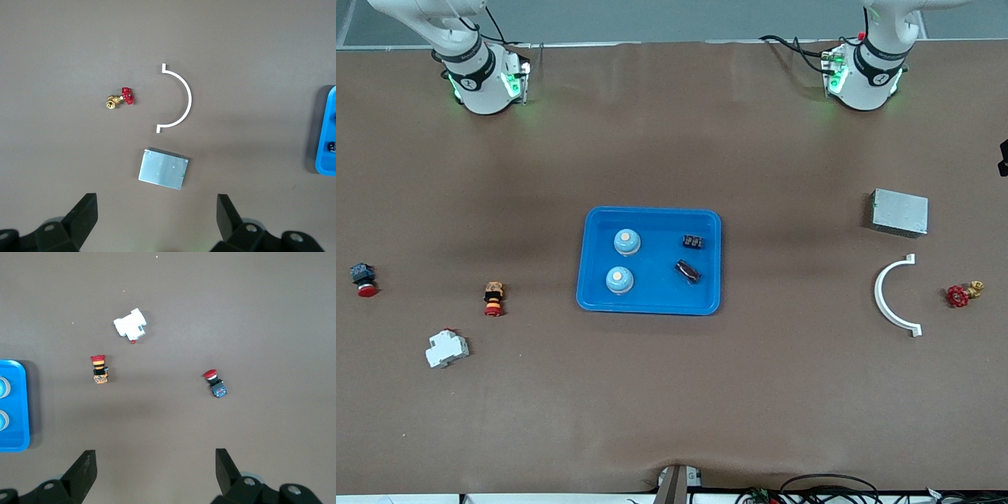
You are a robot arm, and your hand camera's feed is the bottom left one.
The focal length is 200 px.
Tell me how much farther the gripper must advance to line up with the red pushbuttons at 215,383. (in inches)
16.2in along the approach axis.

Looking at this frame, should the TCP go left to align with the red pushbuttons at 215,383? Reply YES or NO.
NO

